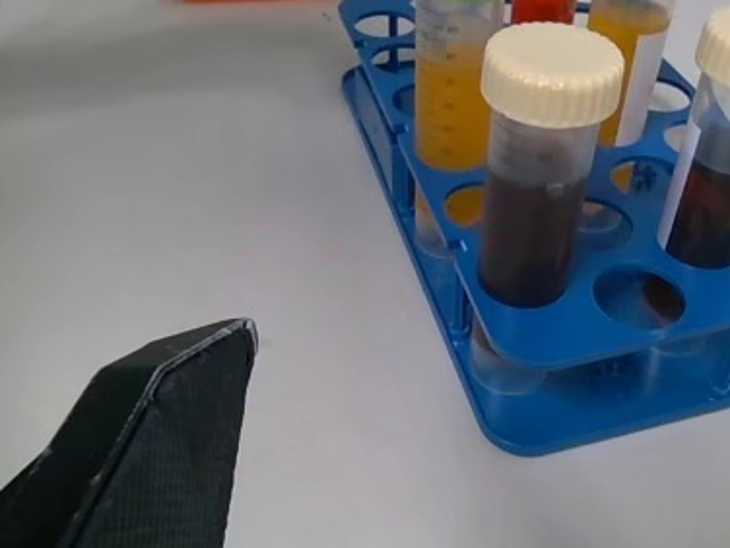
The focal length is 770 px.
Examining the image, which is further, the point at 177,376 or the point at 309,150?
the point at 309,150

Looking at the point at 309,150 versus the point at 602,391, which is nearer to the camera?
the point at 602,391

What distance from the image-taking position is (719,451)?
229 millimetres

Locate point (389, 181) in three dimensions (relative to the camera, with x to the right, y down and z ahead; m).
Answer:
(0.011, -0.039, 0.326)

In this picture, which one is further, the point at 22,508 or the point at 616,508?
the point at 616,508

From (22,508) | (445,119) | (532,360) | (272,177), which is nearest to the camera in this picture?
(22,508)

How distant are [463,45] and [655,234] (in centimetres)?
8.7

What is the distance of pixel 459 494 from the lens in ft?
0.74

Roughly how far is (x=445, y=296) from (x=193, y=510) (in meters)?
0.20

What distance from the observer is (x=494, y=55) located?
0.607 ft

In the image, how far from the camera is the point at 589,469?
8.97 inches

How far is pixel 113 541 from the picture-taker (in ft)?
0.21

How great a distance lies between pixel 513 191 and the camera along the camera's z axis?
7.86 inches

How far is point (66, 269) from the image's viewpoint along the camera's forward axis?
308 millimetres

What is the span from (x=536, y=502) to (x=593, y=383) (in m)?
0.05

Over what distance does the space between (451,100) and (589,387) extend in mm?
106

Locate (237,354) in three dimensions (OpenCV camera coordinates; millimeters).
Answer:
(-15, 10, 97)

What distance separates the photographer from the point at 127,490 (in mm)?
67

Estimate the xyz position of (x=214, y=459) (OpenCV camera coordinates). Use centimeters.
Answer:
(-1.6, 2.1, 8.6)

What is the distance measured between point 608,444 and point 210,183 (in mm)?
203

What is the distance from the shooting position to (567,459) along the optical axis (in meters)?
0.23

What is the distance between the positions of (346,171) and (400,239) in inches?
2.09

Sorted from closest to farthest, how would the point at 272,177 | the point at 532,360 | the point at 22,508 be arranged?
the point at 22,508
the point at 532,360
the point at 272,177
